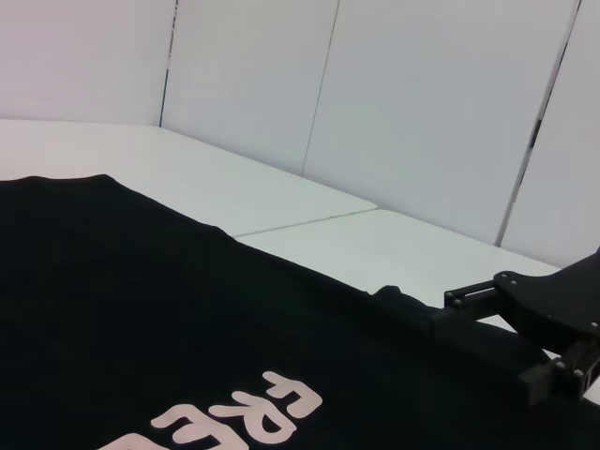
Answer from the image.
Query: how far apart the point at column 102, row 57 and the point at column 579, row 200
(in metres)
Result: 0.865 m
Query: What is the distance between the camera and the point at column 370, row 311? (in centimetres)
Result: 50.8 cm
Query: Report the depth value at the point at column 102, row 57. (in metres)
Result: 1.092 m
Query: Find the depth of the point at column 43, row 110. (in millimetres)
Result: 1036 mm
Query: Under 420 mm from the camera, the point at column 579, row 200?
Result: no
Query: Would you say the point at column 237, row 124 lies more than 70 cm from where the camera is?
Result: yes
